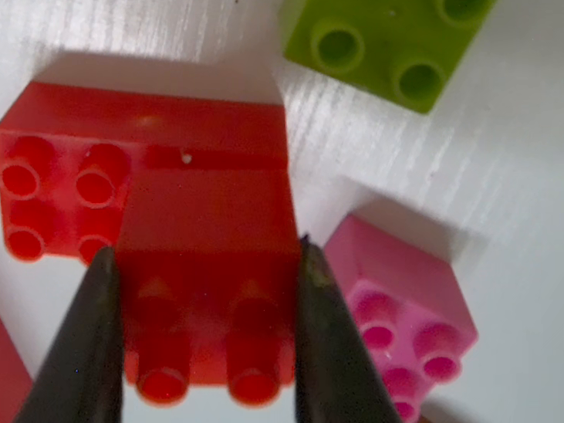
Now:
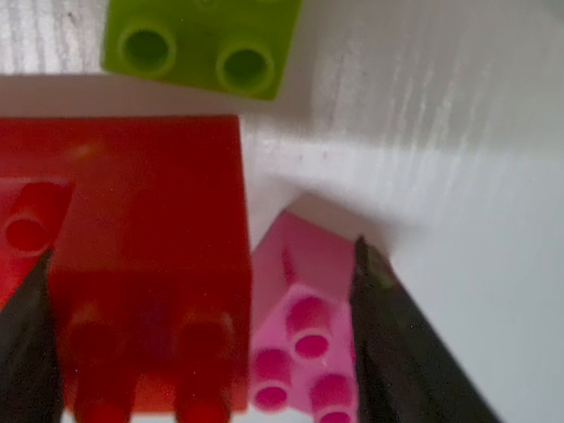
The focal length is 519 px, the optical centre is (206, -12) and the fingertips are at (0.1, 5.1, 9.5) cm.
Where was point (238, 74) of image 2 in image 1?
[407, 85]
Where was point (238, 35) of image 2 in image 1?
[415, 51]
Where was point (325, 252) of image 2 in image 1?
[391, 254]
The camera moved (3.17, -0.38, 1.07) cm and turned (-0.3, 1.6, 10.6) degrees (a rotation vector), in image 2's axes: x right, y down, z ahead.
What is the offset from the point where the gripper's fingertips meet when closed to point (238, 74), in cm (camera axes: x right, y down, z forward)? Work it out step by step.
Same point in image 1: (407, 85)
Lens distortion: small
Without the rotation = (407, 85) rotated by (0.3, -1.6, -10.6) degrees = (404, 44)
Parallax in x = 404 - 238 = 166 px
Pixels from centre = 404 - 206 = 198 px
Depth = (focal length * move right - pixels from centre * move ahead) / parallax = (519 * 3.17 - 198 * 1.07) / 166 = (1645.23 - 211.86) / 166 = 1433.37 / 166 = 8.6 cm
Right of the camera = (x - centre x) * depth / focal length = (238 - 206) * 8.6 / 519 = 0.5 cm
Down from the camera = (y - centre y) * depth / focal length = (74 - (-12)) * 8.6 / 519 = 1.4 cm
From the fingertips = (right, down, depth) - fingertips = (0.5, 1.4, 8.6) - (0.1, 5.1, 9.5) = (0.4, -3.7, -0.9) cm
Between the fingers? no
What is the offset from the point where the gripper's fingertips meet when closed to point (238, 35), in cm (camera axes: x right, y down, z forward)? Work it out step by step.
Same point in image 1: (415, 51)
Lens distortion: small
Without the rotation = (415, 51) rotated by (0.3, -1.6, -10.6) degrees = (406, 10)
Parallax in x = 406 - 238 = 168 px
Pixels from centre = 406 - 206 = 200 px
Depth = (focal length * move right - pixels from centre * move ahead) / parallax = (519 * 3.17 - 200 * 1.07) / 168 = (1645.23 - 214) / 168 = 1431.23 / 168 = 8.5 cm
Right of the camera = (x - centre x) * depth / focal length = (238 - 206) * 8.5 / 519 = 0.5 cm
Down from the camera = (y - centre y) * depth / focal length = (35 - (-12)) * 8.5 / 519 = 0.8 cm
From the fingertips = (right, down, depth) - fingertips = (0.5, 0.8, 8.5) - (0.1, 5.1, 9.5) = (0.4, -4.3, -1.0) cm
Between the fingers? no
